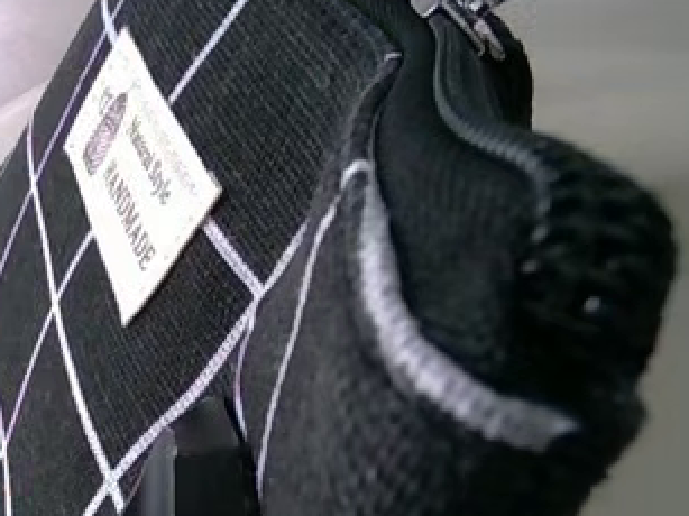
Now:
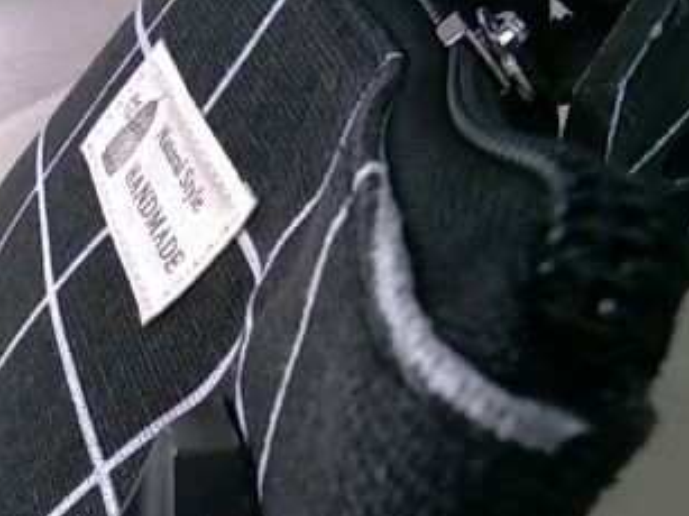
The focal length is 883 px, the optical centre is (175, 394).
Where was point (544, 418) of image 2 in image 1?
on the gripper
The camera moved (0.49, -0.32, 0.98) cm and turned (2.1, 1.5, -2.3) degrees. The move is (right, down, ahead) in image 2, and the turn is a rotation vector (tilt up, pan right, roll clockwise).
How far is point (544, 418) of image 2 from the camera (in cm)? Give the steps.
Match in image 1: it moves with the camera, so can't triangulate
Depth ~ 4.9 cm
